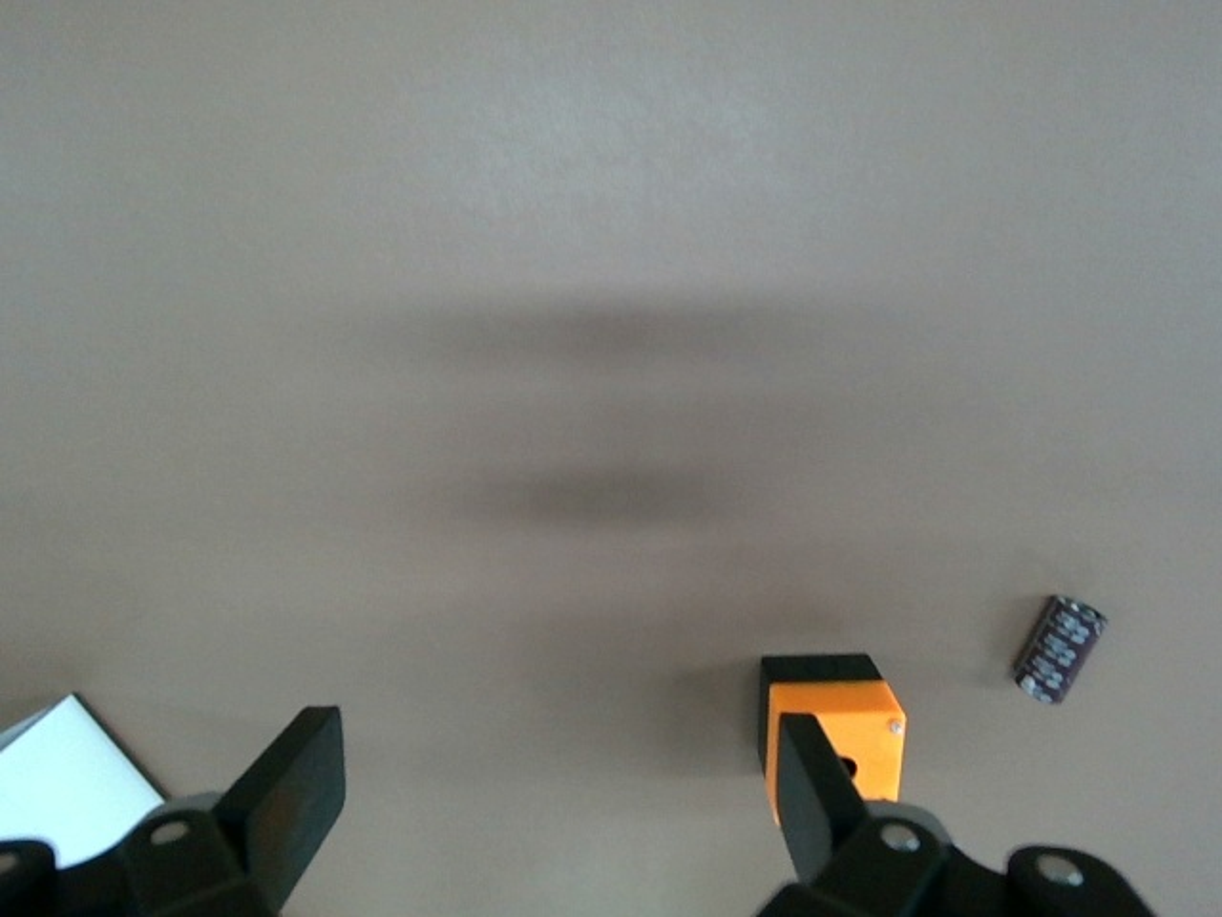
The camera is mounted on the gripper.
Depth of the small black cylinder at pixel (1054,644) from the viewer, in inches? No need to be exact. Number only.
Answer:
18
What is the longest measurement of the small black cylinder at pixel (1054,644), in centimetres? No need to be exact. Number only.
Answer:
7
